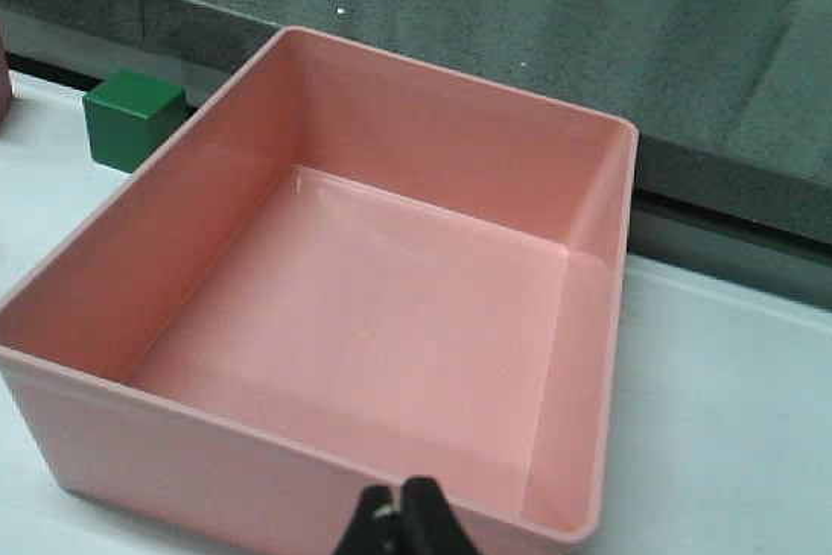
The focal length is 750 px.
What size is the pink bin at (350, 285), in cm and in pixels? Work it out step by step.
True span ≈ 23.8 cm
Edge pixels: (73, 232), (610, 385)
Span in pixels = √((610 − 73)² + (385 − 232)²) = 558 px
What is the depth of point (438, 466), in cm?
38.9
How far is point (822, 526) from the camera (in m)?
0.406
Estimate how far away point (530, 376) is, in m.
0.446
